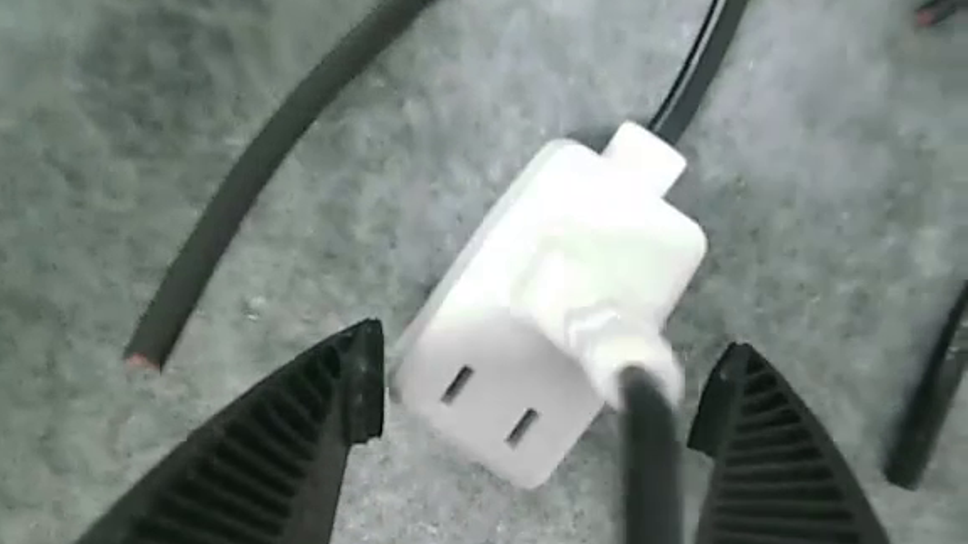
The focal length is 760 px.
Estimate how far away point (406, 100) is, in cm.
12.9
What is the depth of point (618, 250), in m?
0.120
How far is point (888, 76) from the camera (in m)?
0.124
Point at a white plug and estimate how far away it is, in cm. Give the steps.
Pixel: (558, 297)
Edges: (475, 458), (684, 165)
Size in the image = √((684 − 475)² + (458 − 165)²) = 360 px
Physical size ≈ 6.0 cm
Depth = focal length × physical size / size in the image = 760 × 6.0 / 360 = 12.7 cm
